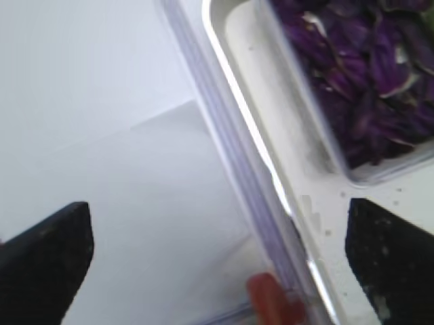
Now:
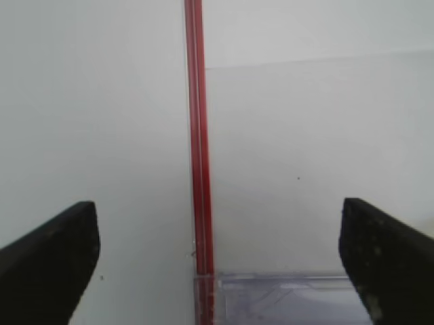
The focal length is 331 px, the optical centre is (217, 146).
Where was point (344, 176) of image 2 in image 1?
[129, 249]
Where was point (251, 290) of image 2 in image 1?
out of view
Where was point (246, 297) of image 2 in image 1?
out of view
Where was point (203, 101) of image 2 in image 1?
out of view
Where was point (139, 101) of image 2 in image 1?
out of view
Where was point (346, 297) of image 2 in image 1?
out of view
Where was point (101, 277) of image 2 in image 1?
out of view
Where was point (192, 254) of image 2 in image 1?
out of view
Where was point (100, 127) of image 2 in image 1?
out of view
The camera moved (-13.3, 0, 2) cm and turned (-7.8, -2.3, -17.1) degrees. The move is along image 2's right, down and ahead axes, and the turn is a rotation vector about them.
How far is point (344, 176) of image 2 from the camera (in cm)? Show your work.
Match in image 1: (129, 249)
Lens distortion: small
Corrected for the turn = (129, 249) rotated by (7.8, 2.3, 17.1) degrees = (126, 174)
Shift in x = 126 − 344 = -218 px
Pixels from centre = 126 − 217 = -91 px
Depth = (focal length × move right − pixels from centre × move ahead) ÷ shift = (331 × (-13.3) − (-91) × 2) ÷ (-218) = (-4402.3 − (-182)) ÷ (-218) = -4220.3 ÷ (-218) = 19.4 cm
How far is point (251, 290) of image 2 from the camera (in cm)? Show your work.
Match in image 1: out of view, so can't triangulate
Depth ≈ 20.3 cm
